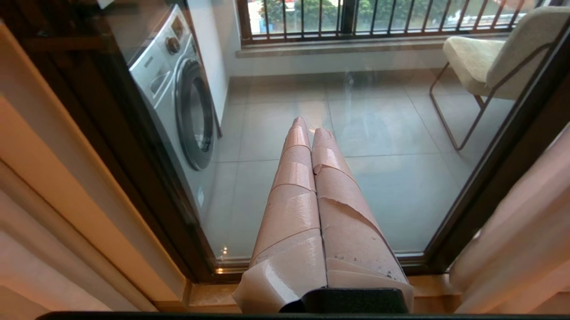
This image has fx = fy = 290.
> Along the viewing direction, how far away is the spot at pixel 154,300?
95.7 centimetres
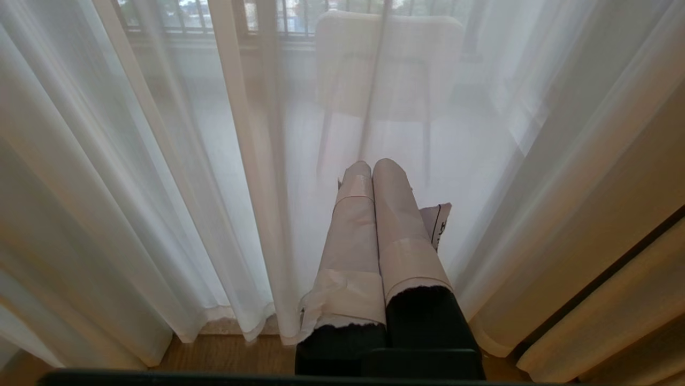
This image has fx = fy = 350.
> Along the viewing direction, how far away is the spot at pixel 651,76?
46.0 centimetres
